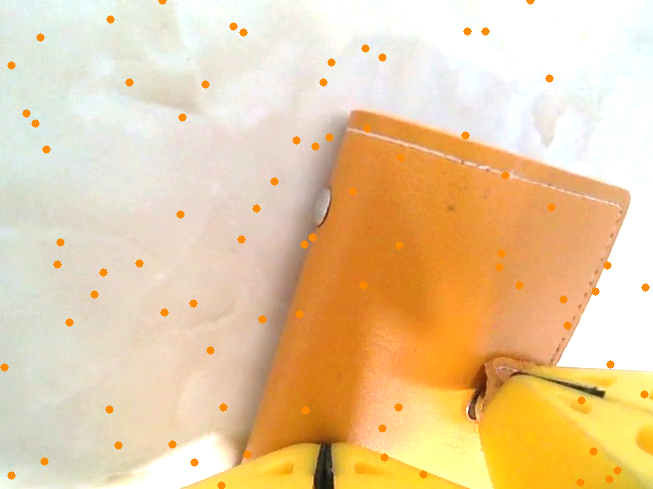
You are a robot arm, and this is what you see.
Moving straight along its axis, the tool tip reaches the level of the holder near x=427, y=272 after 0.8 cm.
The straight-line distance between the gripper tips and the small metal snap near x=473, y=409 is 3.5 cm.
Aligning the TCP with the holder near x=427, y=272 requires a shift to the right.
